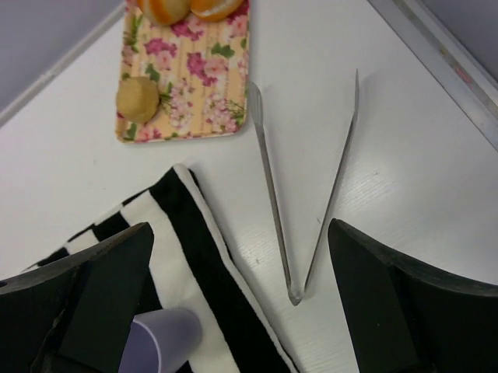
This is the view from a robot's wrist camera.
Which one is closer to the fingertips here, the striped cloth at pixel <194, 276> or the floral tray at pixel <196, 58>? Answer: The striped cloth
